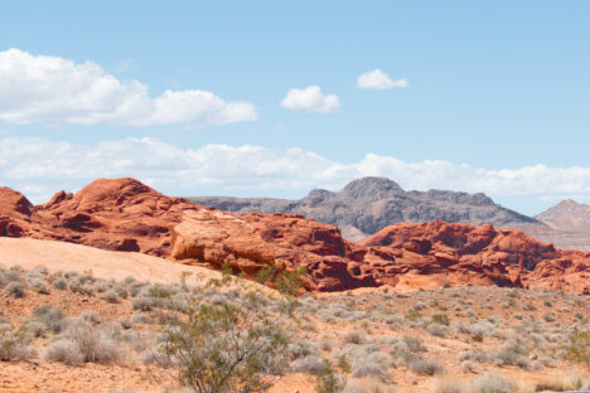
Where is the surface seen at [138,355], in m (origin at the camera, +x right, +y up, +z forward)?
(-4.28, -4.43, 23.93)

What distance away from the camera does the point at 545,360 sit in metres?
30.8

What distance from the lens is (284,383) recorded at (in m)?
21.7

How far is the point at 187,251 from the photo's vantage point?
2153 inches

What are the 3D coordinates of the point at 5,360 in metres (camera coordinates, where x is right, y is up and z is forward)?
(-7.07, -4.09, 21.77)

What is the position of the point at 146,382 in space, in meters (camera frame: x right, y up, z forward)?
(-3.56, -4.55, 21.07)

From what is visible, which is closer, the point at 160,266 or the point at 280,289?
the point at 280,289

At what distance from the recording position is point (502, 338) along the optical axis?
36.0 m

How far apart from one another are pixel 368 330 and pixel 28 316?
1262 cm

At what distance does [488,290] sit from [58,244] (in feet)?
103

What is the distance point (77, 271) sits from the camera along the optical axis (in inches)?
1714

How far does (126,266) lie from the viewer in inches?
1800

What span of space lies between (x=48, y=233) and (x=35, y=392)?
205 ft

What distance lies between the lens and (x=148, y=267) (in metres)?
46.2

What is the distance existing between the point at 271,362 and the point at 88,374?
4875 mm

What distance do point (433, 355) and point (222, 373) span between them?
13143mm

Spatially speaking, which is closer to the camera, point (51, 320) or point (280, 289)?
point (280, 289)

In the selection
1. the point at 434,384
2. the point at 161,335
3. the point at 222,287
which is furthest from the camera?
the point at 222,287

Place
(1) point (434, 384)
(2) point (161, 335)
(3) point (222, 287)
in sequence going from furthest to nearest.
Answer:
1. (3) point (222, 287)
2. (2) point (161, 335)
3. (1) point (434, 384)

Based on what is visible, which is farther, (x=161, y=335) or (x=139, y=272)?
(x=139, y=272)

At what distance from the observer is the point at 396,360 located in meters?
26.5

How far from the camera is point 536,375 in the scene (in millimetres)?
26855

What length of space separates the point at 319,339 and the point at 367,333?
125 inches
